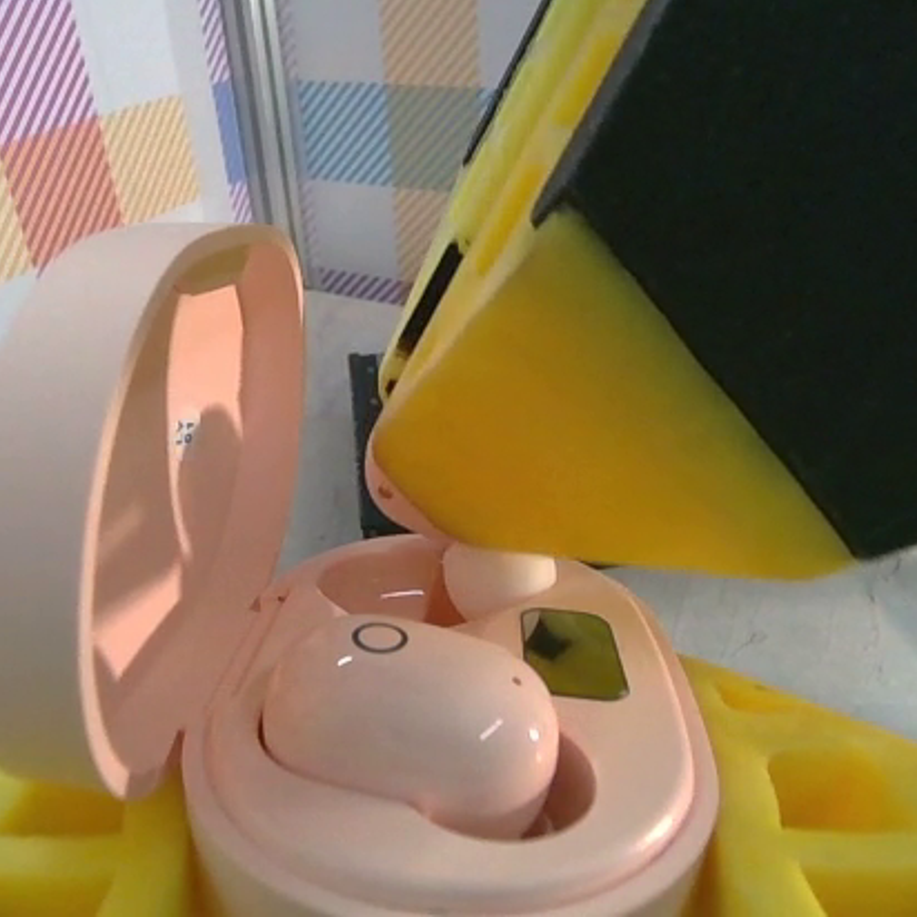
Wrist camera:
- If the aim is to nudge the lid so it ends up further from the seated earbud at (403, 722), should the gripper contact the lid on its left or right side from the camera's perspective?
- right
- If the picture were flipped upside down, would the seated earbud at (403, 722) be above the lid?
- yes
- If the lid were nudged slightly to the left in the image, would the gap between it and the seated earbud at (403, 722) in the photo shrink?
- no
